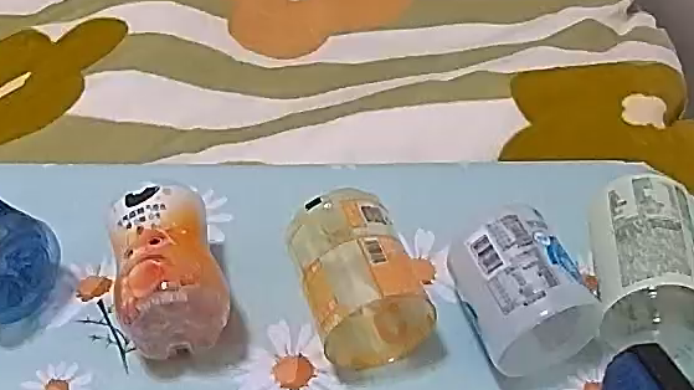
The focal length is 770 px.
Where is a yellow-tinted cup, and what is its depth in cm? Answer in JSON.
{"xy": [361, 280], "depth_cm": 36.8}
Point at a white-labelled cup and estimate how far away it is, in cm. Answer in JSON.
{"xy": [529, 288], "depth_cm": 35.4}
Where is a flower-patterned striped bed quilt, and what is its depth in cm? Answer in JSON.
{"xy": [157, 13], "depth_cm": 94.4}
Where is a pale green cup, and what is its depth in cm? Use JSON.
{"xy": [656, 267], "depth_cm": 35.3}
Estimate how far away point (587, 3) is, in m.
0.921
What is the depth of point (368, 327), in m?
0.367
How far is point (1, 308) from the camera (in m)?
0.408
